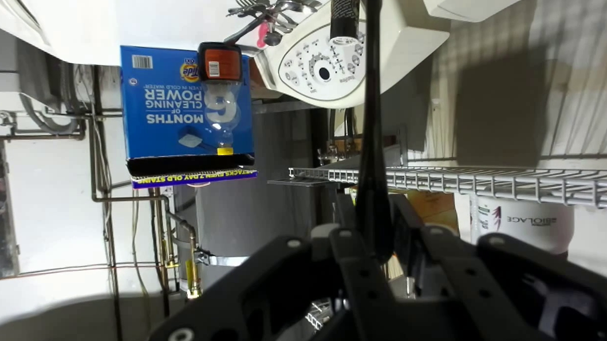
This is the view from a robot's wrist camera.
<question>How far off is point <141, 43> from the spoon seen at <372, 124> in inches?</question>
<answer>29.0 inches</answer>
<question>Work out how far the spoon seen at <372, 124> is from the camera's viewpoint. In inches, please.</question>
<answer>6.2 inches</answer>
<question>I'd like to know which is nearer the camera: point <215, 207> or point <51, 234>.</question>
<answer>point <215, 207></answer>
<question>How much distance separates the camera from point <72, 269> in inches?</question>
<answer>69.1 inches</answer>
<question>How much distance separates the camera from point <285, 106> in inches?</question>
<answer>46.5 inches</answer>
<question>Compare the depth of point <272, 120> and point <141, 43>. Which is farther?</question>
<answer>point <272, 120></answer>
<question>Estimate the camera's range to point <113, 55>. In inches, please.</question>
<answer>32.0 inches</answer>
